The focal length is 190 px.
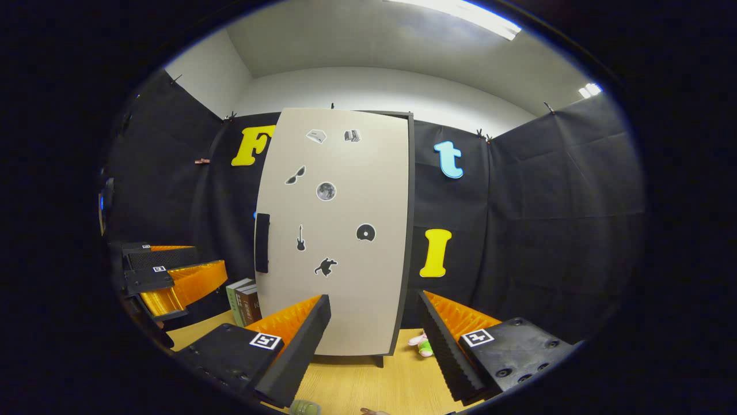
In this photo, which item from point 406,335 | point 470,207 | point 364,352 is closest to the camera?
point 364,352

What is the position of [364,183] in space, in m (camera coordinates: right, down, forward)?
(-0.011, -0.075, 0.420)

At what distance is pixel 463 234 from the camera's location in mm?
941

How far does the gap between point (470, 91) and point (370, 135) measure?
5.072 feet

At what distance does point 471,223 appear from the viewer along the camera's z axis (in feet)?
3.105

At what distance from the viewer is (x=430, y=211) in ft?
3.093

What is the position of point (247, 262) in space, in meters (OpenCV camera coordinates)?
(-0.620, 0.292, 0.763)

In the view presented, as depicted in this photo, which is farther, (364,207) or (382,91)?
(382,91)

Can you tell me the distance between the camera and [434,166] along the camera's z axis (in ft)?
3.121

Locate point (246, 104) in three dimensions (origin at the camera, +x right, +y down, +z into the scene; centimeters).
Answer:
(-100.6, -100.1, 101.4)

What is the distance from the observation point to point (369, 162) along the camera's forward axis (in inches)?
16.75

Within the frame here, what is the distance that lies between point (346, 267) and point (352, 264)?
0.59 inches

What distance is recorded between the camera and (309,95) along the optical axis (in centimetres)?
110.4

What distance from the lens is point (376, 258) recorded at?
410 mm

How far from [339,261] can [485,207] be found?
95.8cm

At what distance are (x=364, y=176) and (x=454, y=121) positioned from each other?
1104mm

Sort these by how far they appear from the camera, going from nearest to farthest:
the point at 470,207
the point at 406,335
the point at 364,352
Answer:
the point at 364,352 < the point at 406,335 < the point at 470,207

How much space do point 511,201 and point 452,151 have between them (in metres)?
0.474

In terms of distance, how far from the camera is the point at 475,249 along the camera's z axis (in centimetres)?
93.9

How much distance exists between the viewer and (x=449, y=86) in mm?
1143

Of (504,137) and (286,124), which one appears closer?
(286,124)

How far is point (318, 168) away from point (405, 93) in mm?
1194

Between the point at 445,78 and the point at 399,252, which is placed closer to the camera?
the point at 399,252
